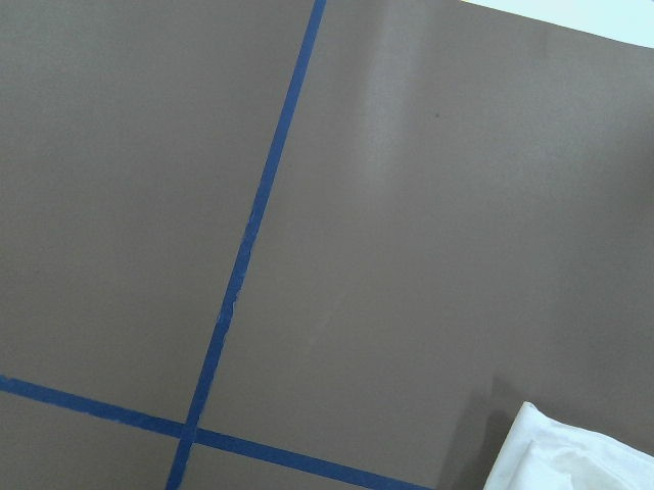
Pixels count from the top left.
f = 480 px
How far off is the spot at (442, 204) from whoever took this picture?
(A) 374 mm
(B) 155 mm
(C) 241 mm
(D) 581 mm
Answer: (A) 374 mm
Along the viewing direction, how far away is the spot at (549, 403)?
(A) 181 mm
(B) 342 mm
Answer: (B) 342 mm
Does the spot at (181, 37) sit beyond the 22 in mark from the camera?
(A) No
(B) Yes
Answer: (A) No
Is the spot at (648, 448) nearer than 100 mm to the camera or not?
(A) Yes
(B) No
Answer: (B) No
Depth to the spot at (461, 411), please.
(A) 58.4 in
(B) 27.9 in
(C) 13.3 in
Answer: (C) 13.3 in
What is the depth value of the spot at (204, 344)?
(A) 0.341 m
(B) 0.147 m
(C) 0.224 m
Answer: (A) 0.341 m
